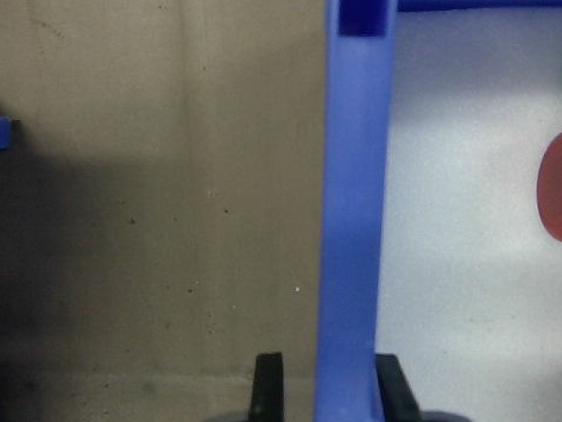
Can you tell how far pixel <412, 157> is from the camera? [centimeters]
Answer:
~22.5 centimeters.
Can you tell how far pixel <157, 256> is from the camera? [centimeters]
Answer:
~25.1 centimeters.
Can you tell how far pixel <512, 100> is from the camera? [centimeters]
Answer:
~21.6 centimeters.
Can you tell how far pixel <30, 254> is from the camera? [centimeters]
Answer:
~25.6 centimeters.
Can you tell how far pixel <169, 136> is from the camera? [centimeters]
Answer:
~23.8 centimeters.
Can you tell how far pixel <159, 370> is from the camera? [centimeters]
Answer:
~26.4 centimeters.
